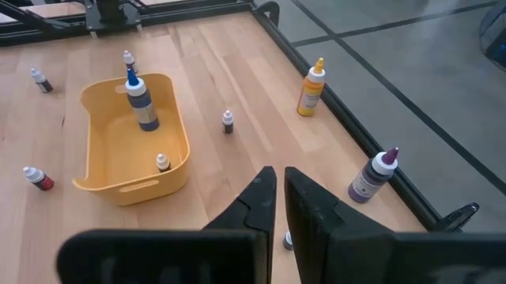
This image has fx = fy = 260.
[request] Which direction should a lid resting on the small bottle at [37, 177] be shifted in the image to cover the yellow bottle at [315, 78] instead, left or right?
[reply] Right.
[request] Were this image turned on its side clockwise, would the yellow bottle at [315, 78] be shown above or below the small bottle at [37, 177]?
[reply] Below.
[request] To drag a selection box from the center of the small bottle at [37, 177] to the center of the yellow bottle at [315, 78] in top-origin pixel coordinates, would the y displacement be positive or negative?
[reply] Negative.
